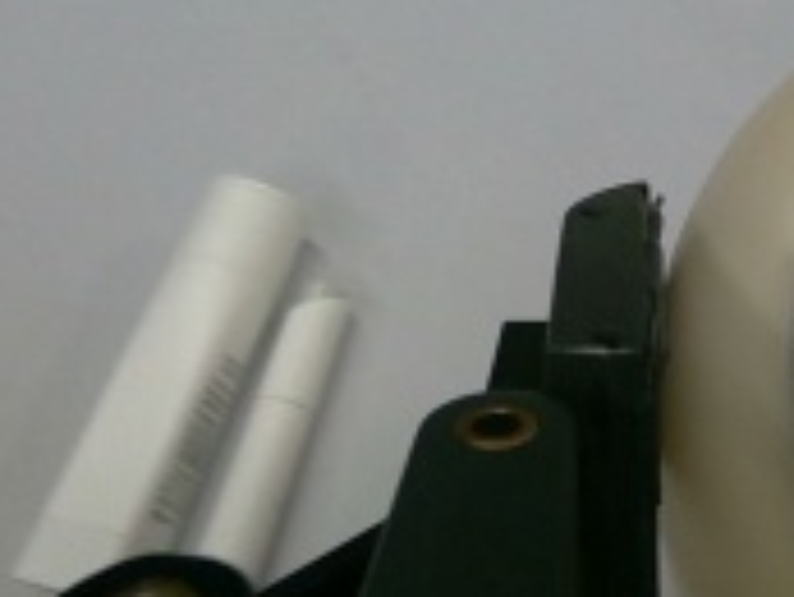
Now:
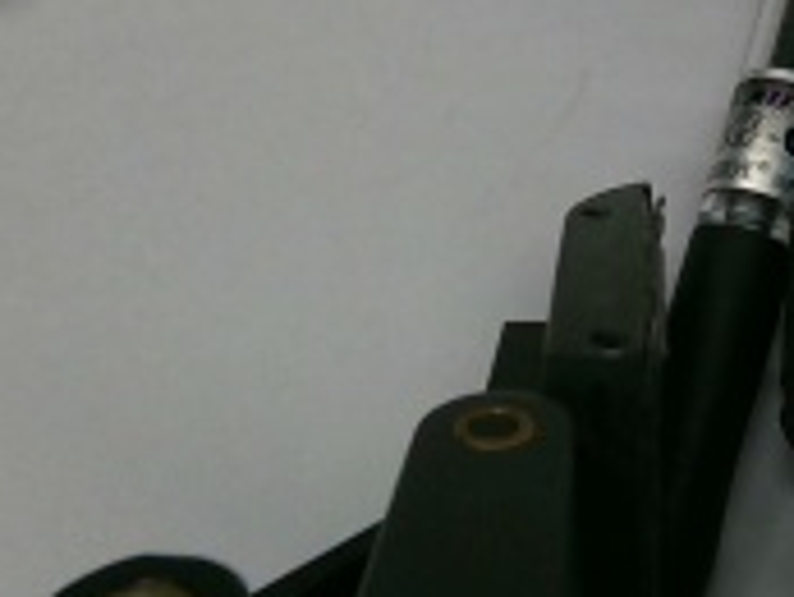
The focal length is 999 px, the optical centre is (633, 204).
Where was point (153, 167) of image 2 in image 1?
out of view
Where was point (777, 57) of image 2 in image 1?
out of view
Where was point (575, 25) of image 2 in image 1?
out of view
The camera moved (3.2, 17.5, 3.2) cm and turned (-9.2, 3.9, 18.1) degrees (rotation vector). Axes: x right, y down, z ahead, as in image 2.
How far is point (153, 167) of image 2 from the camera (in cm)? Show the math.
Match in image 1: out of view, so can't triangulate
Estimated depth ~ 12.6 cm
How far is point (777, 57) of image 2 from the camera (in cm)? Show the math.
Match in image 1: out of view, so can't triangulate
Estimated depth ~ 10.2 cm
